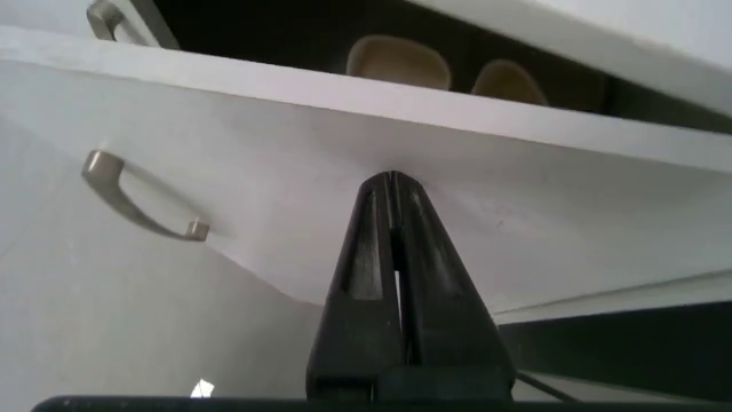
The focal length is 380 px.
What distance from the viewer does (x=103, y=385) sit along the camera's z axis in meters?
0.859

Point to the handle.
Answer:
(106, 176)

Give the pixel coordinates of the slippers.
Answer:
[398,60]
